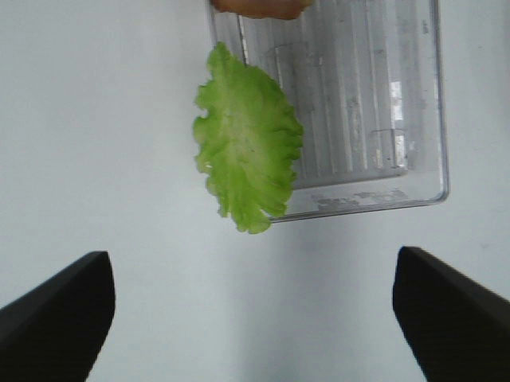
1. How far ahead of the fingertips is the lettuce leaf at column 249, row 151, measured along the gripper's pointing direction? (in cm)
roughly 14.7 centimeters
